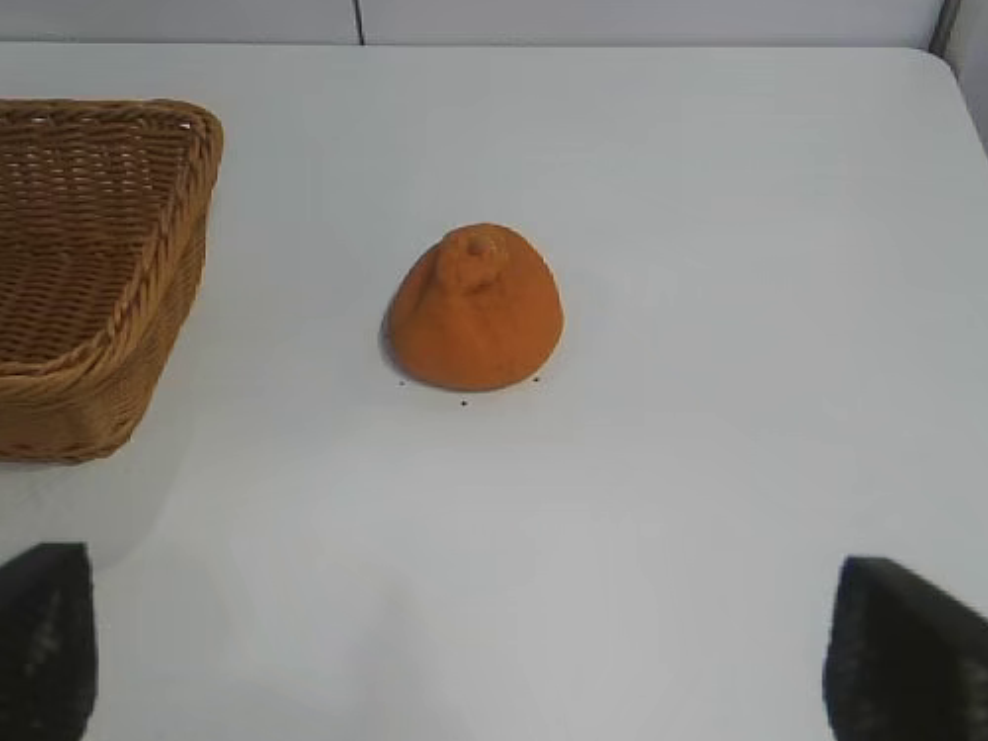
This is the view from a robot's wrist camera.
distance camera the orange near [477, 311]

43.9 cm.

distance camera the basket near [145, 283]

41.8 cm.

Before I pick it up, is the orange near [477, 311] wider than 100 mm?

No.

